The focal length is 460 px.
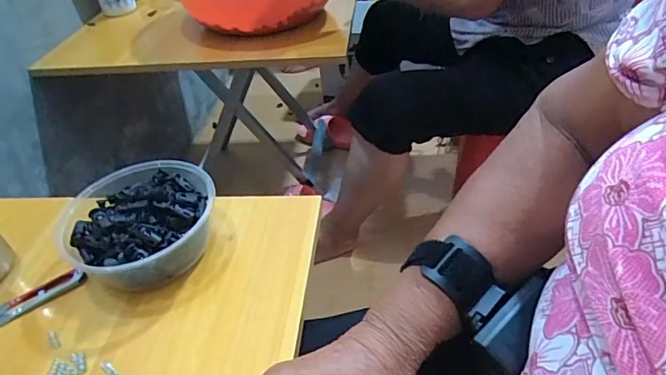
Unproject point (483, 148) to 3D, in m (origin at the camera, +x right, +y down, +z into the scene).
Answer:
(0.297, -0.077, 0.919)

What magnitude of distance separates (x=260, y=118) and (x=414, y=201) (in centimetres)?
66.5

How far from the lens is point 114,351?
0.38 metres

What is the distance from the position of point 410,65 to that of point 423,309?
100.5 centimetres

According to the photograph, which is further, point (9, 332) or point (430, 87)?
point (430, 87)

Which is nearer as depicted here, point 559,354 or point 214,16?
point 559,354

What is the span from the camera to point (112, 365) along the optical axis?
1.213 feet

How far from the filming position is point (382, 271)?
1055 millimetres

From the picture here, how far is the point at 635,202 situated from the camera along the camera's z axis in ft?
0.60

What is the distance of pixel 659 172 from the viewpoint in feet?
0.59

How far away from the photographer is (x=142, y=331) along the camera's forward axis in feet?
1.28

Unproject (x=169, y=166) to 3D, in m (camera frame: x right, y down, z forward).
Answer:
(-0.169, -0.022, 0.475)

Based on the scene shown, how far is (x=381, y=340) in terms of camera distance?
0.925 feet

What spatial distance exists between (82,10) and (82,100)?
0.20m

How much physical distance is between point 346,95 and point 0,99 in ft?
2.78

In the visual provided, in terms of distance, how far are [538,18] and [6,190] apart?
940 millimetres

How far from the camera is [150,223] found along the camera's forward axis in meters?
0.42

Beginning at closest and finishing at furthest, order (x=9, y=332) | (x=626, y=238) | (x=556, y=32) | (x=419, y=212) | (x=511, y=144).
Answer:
1. (x=626, y=238)
2. (x=511, y=144)
3. (x=9, y=332)
4. (x=556, y=32)
5. (x=419, y=212)

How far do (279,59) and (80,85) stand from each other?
0.57 metres

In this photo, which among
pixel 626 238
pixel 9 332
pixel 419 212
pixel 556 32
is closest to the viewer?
pixel 626 238

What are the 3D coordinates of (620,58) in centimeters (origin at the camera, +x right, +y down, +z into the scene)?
(15.2, -6.8, 24.6)

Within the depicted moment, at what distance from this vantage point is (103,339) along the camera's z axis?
0.39 meters

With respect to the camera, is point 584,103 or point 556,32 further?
point 556,32
